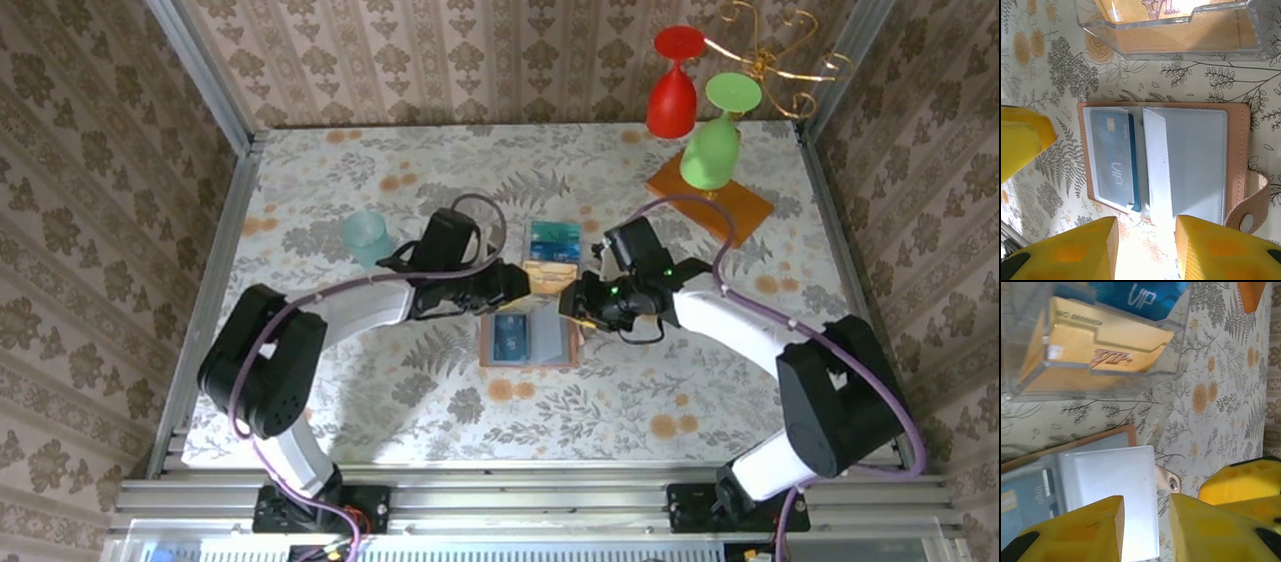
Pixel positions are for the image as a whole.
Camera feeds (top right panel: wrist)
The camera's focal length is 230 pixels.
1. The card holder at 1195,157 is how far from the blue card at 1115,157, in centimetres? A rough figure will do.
8 cm
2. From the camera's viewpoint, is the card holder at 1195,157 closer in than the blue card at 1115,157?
Yes
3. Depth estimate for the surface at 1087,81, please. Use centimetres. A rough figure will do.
22 cm
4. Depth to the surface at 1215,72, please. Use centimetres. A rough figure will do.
14 cm
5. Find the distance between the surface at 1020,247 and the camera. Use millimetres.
449 mm
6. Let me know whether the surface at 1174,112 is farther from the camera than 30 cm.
No
